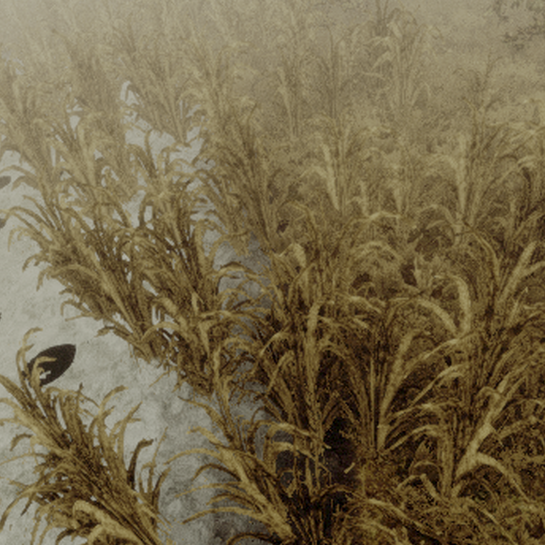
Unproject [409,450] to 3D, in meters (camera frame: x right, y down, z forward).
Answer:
(0.99, 1.30, 4.24)

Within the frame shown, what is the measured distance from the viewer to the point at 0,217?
23.3 feet

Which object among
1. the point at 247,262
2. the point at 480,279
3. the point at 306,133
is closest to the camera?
the point at 480,279

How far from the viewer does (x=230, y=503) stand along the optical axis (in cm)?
410

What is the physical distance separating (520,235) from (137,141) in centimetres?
623

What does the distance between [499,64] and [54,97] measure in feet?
24.4

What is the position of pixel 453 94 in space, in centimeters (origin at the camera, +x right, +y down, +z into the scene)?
(251, -255, 723)

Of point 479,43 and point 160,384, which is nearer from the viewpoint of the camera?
point 160,384

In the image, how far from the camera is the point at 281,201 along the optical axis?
605 centimetres

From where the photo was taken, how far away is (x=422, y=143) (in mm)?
6829

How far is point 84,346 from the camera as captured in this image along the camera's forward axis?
17.6 ft

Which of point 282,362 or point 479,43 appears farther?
point 479,43

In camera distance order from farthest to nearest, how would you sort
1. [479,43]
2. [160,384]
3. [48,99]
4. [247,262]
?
[479,43] > [48,99] > [247,262] > [160,384]

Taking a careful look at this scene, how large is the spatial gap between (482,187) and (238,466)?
3548mm

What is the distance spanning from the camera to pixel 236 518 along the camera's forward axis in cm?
403

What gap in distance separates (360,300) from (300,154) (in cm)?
397

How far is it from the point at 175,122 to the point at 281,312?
4.78 metres

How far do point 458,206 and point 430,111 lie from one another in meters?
2.65

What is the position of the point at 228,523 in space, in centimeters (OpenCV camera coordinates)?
(-35, 180, 401)

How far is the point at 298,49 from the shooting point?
7.61 meters

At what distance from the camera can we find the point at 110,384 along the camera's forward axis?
5008 mm

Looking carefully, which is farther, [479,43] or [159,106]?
[479,43]

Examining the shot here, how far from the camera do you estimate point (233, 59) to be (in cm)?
924
